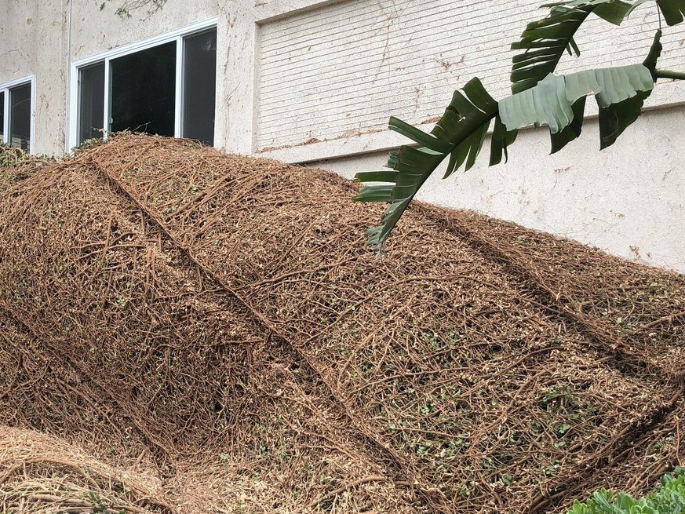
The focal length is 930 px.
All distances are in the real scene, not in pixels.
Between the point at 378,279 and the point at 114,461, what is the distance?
2.05 meters

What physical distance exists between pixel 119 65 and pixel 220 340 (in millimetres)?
7002

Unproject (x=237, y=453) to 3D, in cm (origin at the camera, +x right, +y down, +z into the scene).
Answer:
(-63, 118, 545)

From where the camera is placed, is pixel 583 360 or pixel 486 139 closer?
pixel 583 360

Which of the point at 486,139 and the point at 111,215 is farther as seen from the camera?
the point at 486,139

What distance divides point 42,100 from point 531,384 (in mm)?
9351

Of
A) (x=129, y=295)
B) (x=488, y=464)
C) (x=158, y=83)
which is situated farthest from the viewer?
(x=158, y=83)

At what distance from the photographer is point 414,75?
8672 mm

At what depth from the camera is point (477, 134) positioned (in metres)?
3.64

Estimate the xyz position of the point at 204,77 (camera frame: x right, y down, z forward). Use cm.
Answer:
(-159, -206, 1068)

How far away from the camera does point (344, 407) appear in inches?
206

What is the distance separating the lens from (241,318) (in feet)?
18.4

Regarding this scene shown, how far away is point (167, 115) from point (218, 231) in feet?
17.9

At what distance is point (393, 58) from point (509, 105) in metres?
5.63

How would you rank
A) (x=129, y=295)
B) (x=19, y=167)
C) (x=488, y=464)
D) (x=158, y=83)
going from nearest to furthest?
(x=488, y=464) → (x=129, y=295) → (x=19, y=167) → (x=158, y=83)

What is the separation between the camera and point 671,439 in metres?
4.88

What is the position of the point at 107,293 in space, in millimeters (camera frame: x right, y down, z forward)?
(-1541, 235, 5971)

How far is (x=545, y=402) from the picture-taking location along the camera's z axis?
5067 mm

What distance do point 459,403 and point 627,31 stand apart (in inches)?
144

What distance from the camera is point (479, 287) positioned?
547cm

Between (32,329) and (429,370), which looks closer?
(429,370)

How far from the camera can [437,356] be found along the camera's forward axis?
526 cm

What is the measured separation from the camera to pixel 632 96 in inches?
143
